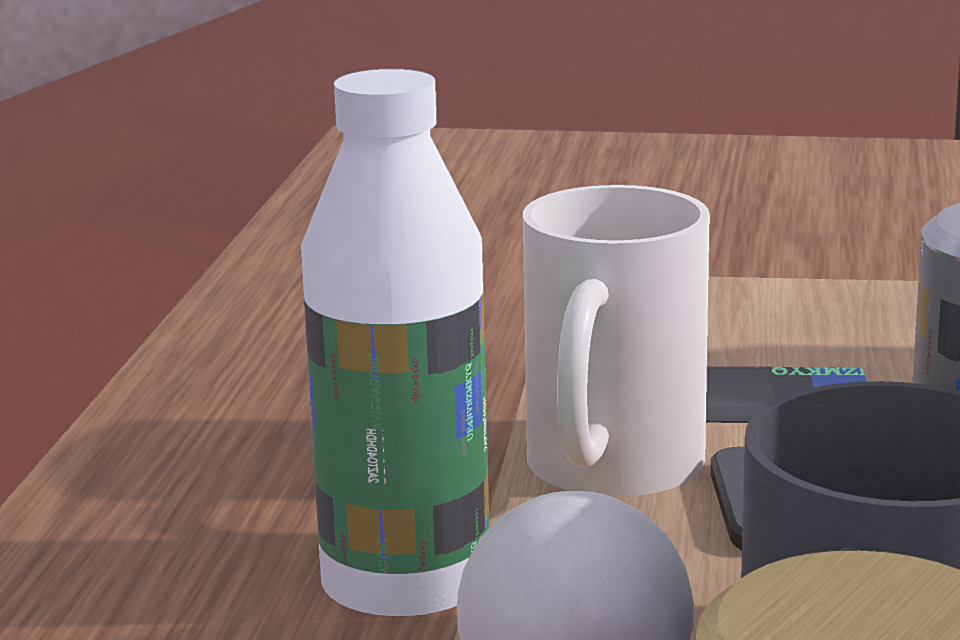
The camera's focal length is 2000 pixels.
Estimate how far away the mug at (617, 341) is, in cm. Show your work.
Real size: about 6.4 cm
Edges: (525, 341), (706, 341)
Size in pixels = 706 - 525 = 181 px
Depth = focal length * real size / size in pixels = 2000 * 6.4 / 181 = 70.7 cm
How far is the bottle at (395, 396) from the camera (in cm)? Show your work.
Real size: about 17.0 cm
Edges: (385, 69), (403, 615)
Size in pixels = sqrt((403 - 385)^2 + (615 - 69)^2) = 546 px
Depth = focal length * real size / size in pixels = 2000 * 17.0 / 546 = 62.3 cm
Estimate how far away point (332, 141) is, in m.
1.138
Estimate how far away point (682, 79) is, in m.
3.892
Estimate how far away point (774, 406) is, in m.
0.547
